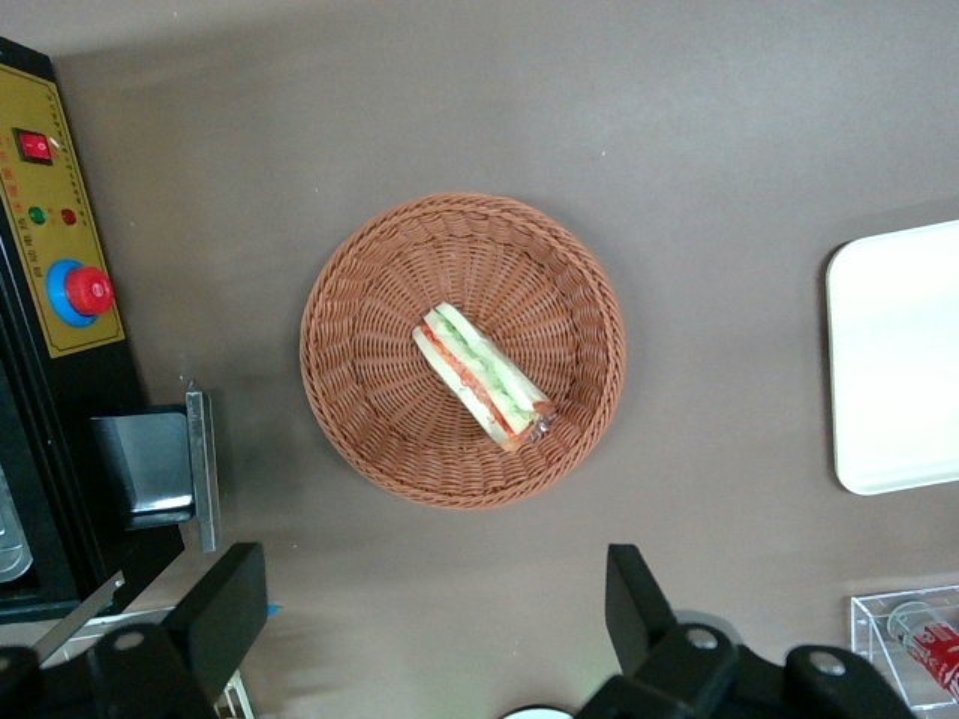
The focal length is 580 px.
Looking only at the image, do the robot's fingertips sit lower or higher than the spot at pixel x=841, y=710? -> In the image, the robot's fingertips appear higher than the spot at pixel x=841, y=710.
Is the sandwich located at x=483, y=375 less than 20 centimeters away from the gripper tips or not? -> nope
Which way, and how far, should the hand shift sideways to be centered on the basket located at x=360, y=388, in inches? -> With respect to the gripper tips, the lateral displacement of the basket located at x=360, y=388 is 4.2 inches left.
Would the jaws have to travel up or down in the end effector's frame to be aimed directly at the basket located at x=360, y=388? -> To aim directly at the basket located at x=360, y=388, the end effector must shift, in its own frame, down.
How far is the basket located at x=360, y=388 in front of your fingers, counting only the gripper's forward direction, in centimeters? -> The forward distance from the fingertips along the tool axis to the basket located at x=360, y=388 is 41.1 centimeters.
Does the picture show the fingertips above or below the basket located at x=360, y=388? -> The fingertips appear below the basket located at x=360, y=388 in the picture.
